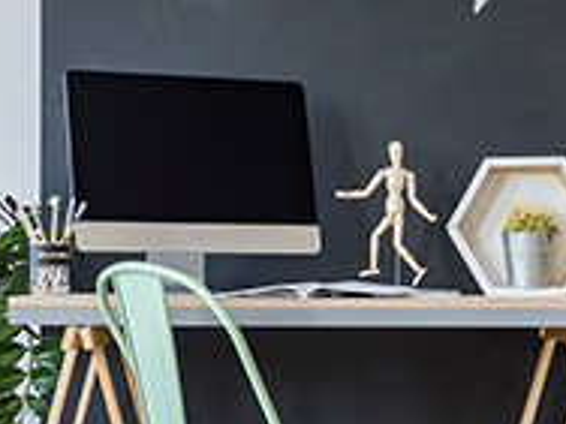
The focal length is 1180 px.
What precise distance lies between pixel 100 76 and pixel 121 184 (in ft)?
0.73

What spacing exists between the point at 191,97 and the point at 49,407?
2.28ft

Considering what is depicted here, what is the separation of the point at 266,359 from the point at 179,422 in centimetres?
81

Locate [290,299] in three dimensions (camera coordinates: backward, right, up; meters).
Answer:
(-2.06, 0.01, -0.15)

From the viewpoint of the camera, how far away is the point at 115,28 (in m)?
2.56

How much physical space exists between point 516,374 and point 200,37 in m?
1.00

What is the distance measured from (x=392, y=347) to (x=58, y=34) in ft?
3.26

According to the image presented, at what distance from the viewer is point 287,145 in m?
2.40

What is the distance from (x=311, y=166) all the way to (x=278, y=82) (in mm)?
188

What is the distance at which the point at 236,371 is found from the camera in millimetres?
2526

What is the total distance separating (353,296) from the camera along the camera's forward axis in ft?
7.13

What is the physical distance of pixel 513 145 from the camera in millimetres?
2540

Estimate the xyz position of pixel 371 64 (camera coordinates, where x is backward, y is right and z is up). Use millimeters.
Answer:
(-2559, 191, 318)

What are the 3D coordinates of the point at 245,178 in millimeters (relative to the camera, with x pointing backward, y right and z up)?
(-2354, -76, 65)

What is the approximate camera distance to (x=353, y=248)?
99.9 inches

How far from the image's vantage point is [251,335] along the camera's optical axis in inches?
101

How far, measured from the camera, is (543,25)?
101 inches

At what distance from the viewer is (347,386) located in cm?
254
